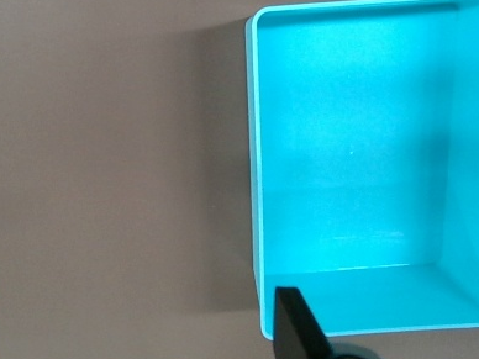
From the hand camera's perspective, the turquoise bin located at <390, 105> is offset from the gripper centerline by 37 mm up.
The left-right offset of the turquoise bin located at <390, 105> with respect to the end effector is 253 mm to the right.
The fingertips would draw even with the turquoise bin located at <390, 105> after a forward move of 356 mm.
